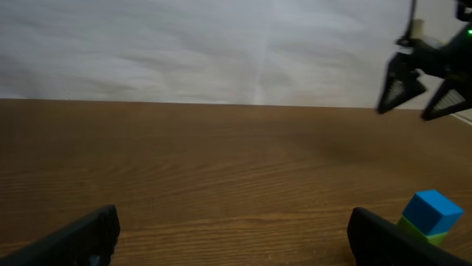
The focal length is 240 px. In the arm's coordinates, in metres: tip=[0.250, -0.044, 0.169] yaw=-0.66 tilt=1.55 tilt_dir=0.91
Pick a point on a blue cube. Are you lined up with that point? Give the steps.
Blue cube: pixel (433, 210)
Spot straight below the gripper: below the image
Gap right in the image ≈ 0.225 m
Gap up in the image ≈ 0.133 m
Image right, in the arm's axes = (cos(yaw), sin(yaw)) = (cos(-0.66), sin(-0.66)) = (0.790, -0.613)
Image up, in the arm's axes = (-sin(yaw), cos(yaw)) = (0.613, 0.790)
Move = gap right × image right + gap up × image up = 0.225 × (0.790, -0.613) + 0.133 × (0.613, 0.790) = (0.259, -0.033) m
New position = tip + move = (0.250, -0.044) + (0.259, -0.033) = (0.509, -0.077) m
Distance to move = √(0.259² + (-0.033)²) = 0.261 m
Lined up (within 0.02 m)? 0.261 ≥ 0.02, so no
